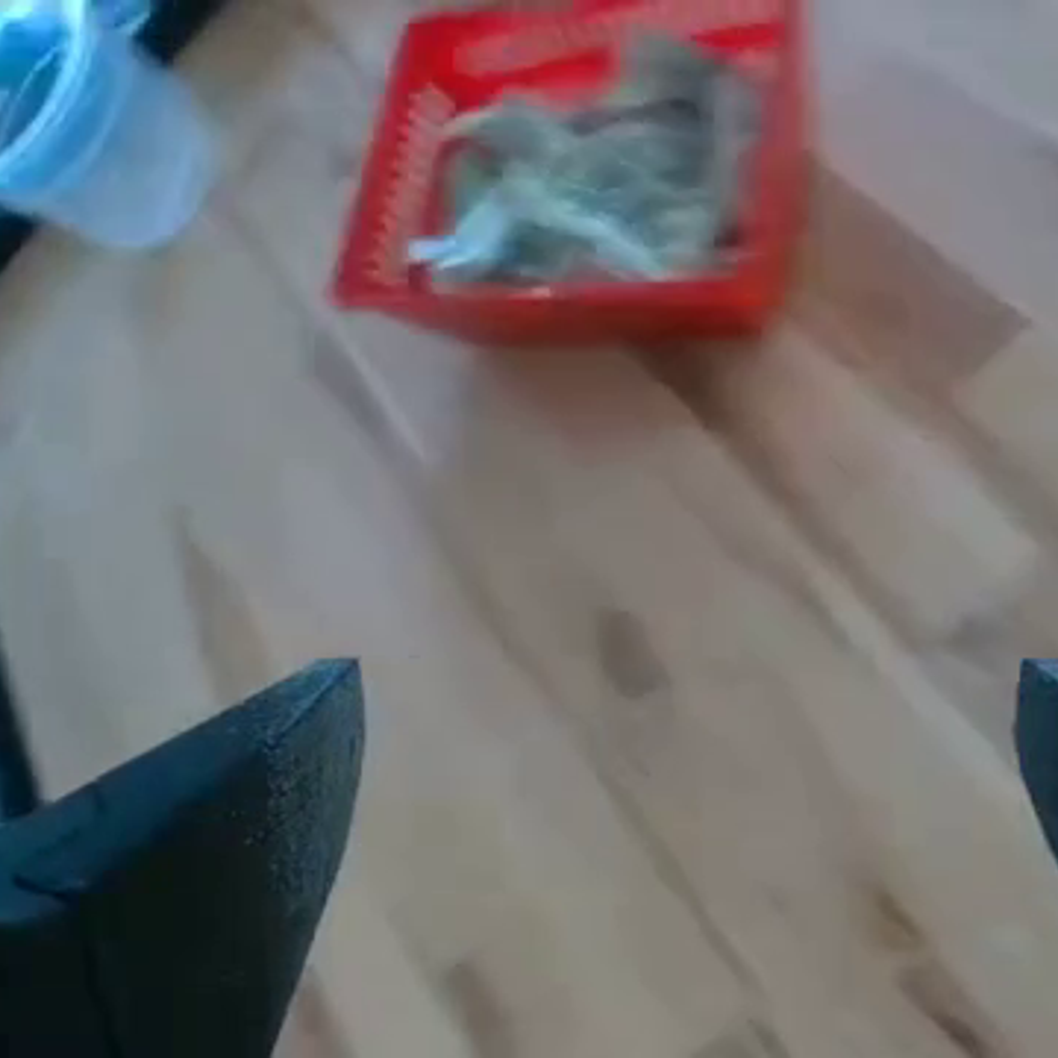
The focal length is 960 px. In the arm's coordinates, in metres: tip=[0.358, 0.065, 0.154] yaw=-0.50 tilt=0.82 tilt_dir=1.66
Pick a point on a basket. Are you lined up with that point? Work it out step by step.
Basket: at (474, 57)
Where the gripper would land if lowered straight down: (981, 764)
Offset right in the picture ≈ -0.139 m
Offset up in the picture ≈ 0.248 m
Picture right, in the arm's axes = (cos(yaw), sin(yaw)) = (cos(-0.50), sin(-0.50)) = (0.878, -0.479)
Picture up, in the arm's axes = (-sin(yaw), cos(yaw)) = (0.479, 0.878)
Move = offset right × picture right + offset up × picture up = -0.139 × (0.878, -0.479) + 0.248 × (0.479, 0.878) = (-0.003, 0.284) m
Goal = tip + move = (0.358, 0.065) + (-0.003, 0.284) = (0.355, 0.349) m
Distance to move = √((-0.003)² + 0.284²) = 0.284 m
Lined up (within 0.02 m)? 0.284 ≥ 0.02, so no
